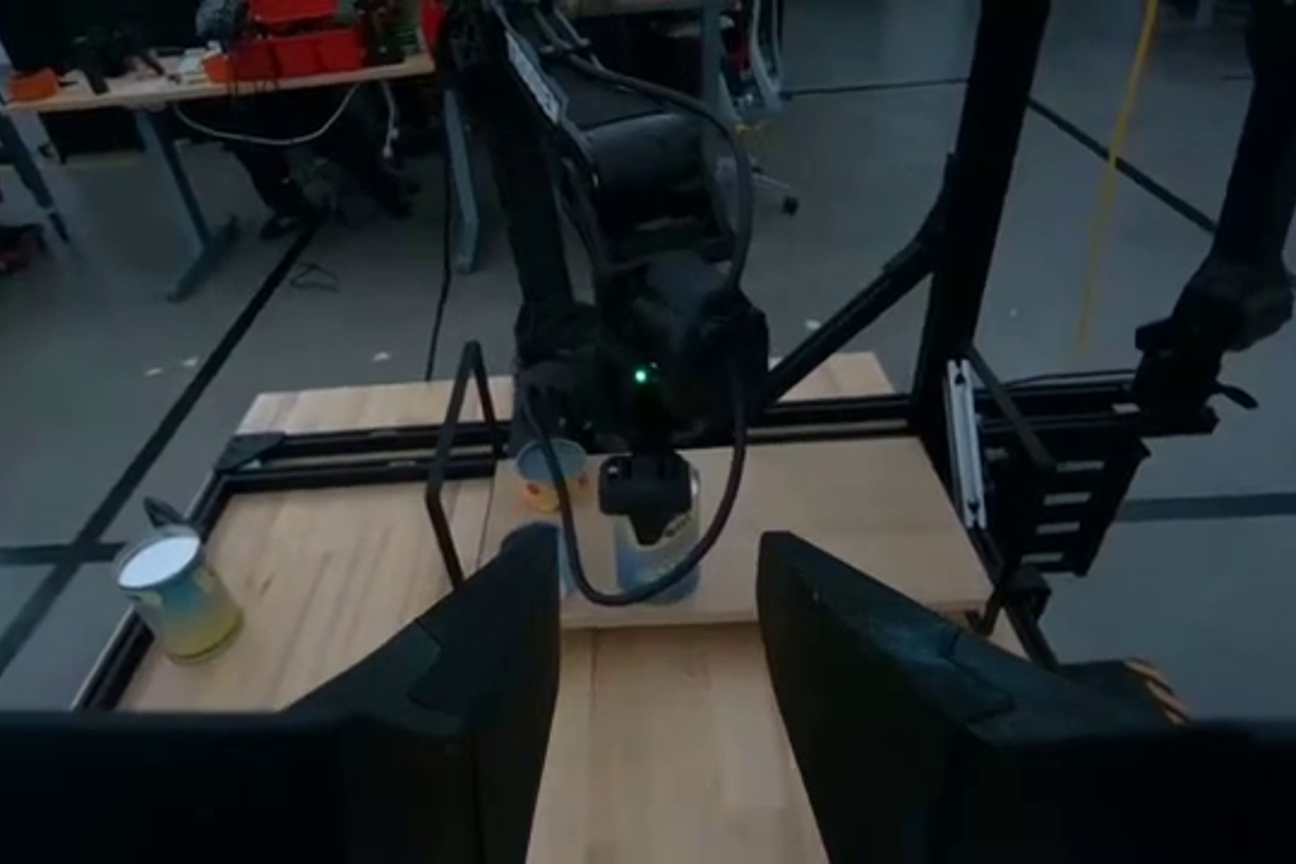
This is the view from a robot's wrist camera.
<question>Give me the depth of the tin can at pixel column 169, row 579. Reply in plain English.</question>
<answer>In camera coordinates, the tin can at pixel column 169, row 579 has a depth of 23.6 in.</answer>
